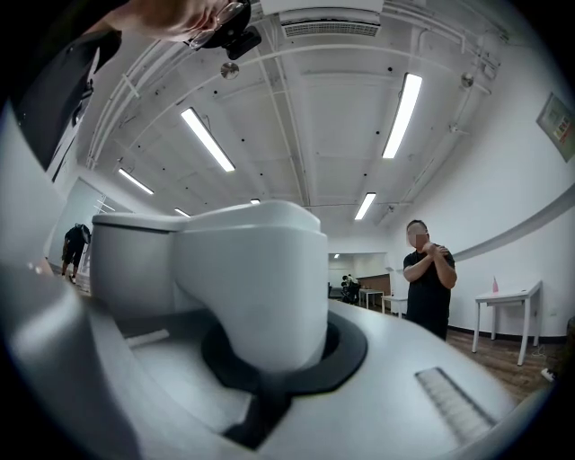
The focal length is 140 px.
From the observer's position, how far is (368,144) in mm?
1939

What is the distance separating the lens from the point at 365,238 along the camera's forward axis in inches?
164.00

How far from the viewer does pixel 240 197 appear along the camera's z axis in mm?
4197

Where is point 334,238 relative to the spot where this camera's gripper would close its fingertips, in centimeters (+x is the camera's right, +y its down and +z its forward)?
(150.6, 34.2, 430.8)

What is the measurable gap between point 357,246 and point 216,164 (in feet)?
15.380

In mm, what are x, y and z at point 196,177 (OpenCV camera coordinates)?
(-2717, -1433, 3357)

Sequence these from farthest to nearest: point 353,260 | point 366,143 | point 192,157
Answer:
point 353,260 > point 192,157 > point 366,143

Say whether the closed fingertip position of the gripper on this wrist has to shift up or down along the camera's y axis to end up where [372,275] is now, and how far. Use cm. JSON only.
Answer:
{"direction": "down", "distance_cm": 202.1}

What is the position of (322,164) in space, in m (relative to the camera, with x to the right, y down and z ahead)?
(0.653, -1.261, 2.584)

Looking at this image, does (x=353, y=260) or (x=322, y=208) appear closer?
(x=322, y=208)

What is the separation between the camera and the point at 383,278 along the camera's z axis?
4.541m

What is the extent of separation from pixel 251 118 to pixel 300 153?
103.4 centimetres

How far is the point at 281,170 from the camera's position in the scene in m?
2.952

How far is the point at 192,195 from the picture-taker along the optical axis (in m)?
4.317

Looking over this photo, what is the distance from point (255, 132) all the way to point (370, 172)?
2.395 m

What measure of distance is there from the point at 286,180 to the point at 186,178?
3.053 m

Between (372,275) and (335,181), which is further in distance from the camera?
(372,275)

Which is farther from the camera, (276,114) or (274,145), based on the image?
(274,145)

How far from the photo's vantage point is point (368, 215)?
3997 mm

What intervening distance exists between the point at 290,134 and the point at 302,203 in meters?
2.132

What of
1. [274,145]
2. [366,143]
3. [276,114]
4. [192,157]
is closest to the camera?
[276,114]

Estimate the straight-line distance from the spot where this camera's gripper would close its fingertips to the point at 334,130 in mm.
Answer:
2488

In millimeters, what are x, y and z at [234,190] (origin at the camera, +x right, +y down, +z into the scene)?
(-1659, -1109, 3850)

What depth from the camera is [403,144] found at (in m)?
1.684

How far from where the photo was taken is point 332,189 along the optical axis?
3230mm

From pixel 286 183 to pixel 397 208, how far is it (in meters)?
3.088

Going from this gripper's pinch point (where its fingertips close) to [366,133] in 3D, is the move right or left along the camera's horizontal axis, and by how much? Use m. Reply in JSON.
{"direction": "right", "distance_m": 1.237}
